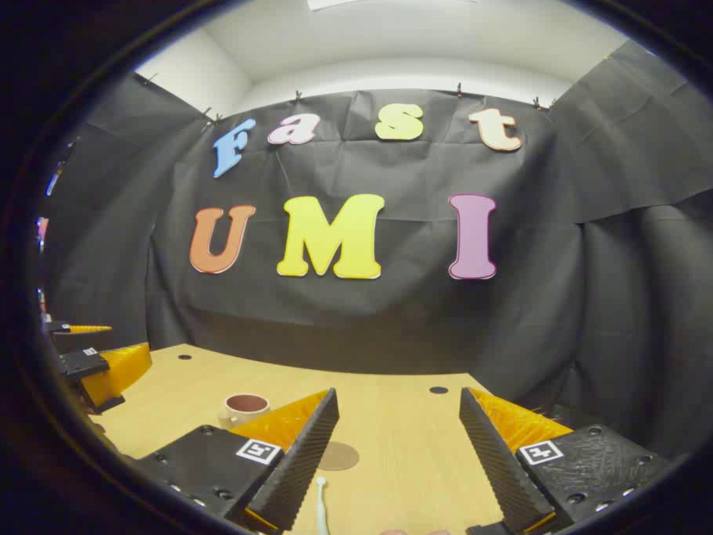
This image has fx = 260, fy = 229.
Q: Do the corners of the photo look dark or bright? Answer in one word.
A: Dark
Q: How far is point (579, 336) located from the round brown coaster near (337, 456)? No need to be exact.
A: 0.81 m
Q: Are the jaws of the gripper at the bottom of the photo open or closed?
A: Open
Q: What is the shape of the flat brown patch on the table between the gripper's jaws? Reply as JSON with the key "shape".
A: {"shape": "round"}
Q: distance camera point (436, 386)
No need to be exact.
A: 0.61 m
Q: Of the round brown coaster near (337, 456) and point (502, 116), which has the smaller depth?
A: the round brown coaster near (337, 456)
